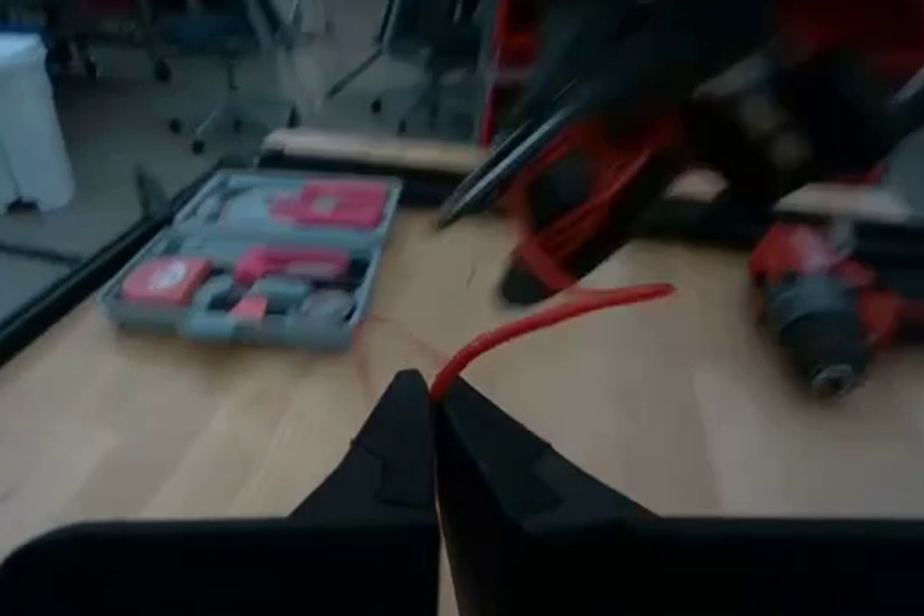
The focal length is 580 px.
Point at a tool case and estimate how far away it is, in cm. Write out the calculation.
Location: (251, 275)
Edges: (146, 249), (377, 265)
Size in the image = sqrt((377 - 146)**2 + (265 - 249)**2) = 232 px
Real size ~ 20.4 cm
Distance from the camera = focal length * real size / size in the image = 580 * 20.4 / 232 = 51.0 cm
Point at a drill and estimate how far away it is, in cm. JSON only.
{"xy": [846, 307], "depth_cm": 38.3}
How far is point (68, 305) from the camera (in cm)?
46.5
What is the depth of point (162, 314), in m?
0.423
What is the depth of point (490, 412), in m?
0.087
